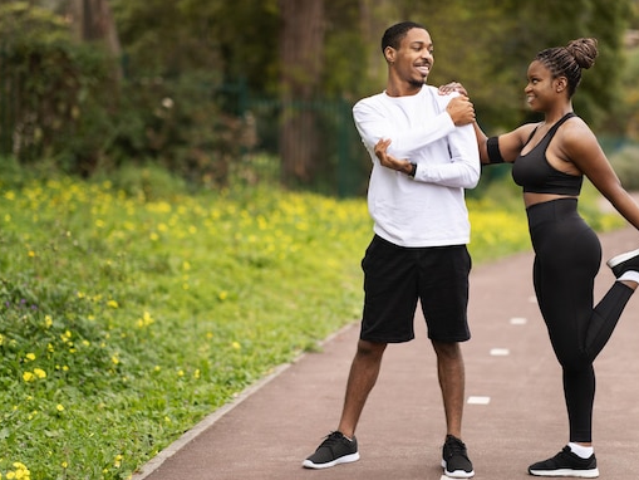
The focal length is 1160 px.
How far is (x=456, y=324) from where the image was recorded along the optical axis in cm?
522

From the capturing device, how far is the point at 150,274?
10092 mm

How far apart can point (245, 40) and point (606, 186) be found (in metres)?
27.9

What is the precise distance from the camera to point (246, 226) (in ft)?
46.3

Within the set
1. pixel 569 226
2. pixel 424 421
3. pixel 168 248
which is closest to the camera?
pixel 569 226

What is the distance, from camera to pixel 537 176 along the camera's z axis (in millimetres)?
5053

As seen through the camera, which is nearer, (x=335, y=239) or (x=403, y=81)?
(x=403, y=81)

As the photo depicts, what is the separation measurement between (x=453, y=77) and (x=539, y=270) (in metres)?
21.1

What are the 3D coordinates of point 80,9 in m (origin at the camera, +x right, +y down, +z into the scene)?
(-4.29, -4.15, 21.03)

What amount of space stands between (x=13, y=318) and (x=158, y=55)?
40.8ft

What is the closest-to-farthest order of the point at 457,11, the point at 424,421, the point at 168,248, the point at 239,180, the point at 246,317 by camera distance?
the point at 424,421 < the point at 246,317 < the point at 168,248 < the point at 239,180 < the point at 457,11

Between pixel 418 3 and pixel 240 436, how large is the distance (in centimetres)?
2328

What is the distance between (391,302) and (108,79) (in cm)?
1351

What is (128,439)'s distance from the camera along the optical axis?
576cm

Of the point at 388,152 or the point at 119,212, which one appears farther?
the point at 119,212

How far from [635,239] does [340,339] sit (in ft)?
38.3

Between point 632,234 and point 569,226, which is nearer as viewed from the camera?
point 569,226

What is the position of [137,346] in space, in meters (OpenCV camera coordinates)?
(-1.19, 0.70, 7.66)

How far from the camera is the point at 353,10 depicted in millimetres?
26611

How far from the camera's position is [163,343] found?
799 centimetres

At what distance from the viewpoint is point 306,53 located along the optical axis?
73.2 feet

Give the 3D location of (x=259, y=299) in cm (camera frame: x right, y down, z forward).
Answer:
(-53, 53, 1027)

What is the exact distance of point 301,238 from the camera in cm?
1406
